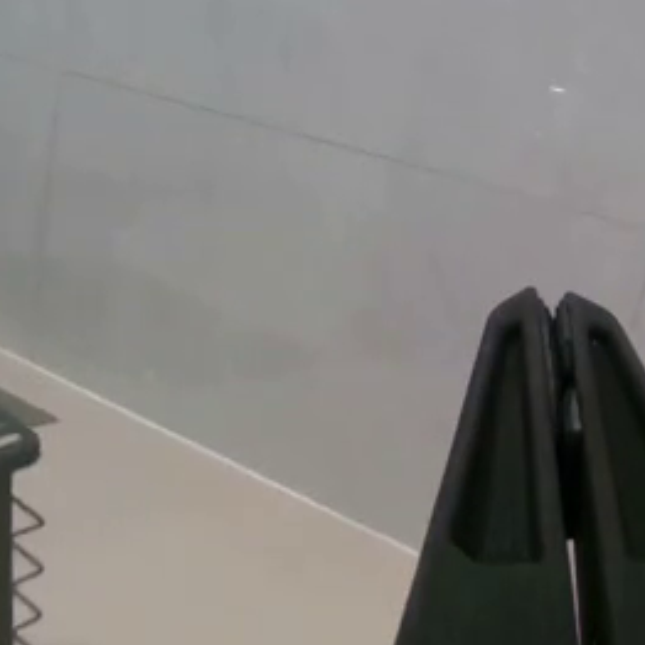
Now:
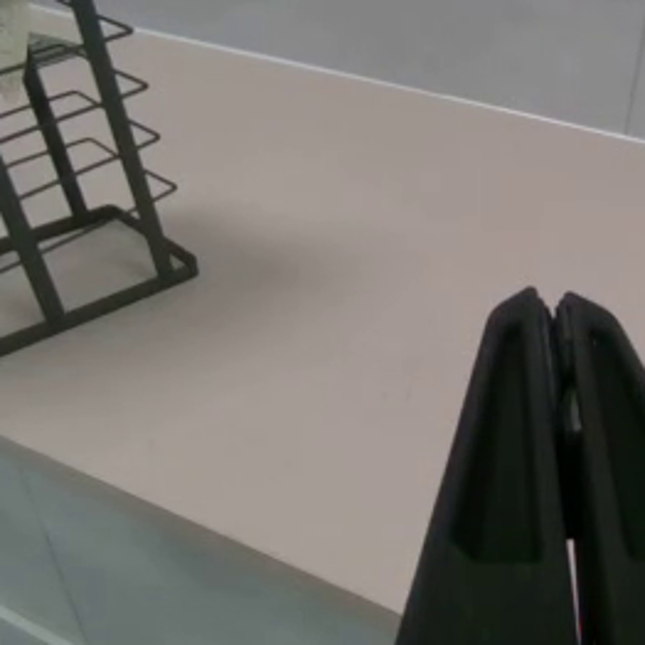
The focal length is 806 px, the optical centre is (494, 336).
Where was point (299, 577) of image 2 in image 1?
out of view
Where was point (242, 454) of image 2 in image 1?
out of view
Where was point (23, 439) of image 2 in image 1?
out of view
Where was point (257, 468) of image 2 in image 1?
out of view
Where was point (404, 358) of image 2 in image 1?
out of view
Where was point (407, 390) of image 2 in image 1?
out of view
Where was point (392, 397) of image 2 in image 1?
out of view
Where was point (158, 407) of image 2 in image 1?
out of view
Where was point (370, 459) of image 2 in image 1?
out of view
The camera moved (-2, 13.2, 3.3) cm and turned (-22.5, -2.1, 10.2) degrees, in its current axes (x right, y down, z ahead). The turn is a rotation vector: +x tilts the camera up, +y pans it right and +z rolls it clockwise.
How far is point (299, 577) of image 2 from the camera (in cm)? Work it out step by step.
In image 1: out of view, so can't triangulate
Estimated depth ≈ 35.7 cm
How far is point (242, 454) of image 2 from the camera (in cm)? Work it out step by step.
In image 1: out of view, so can't triangulate
Estimated depth ≈ 39.2 cm
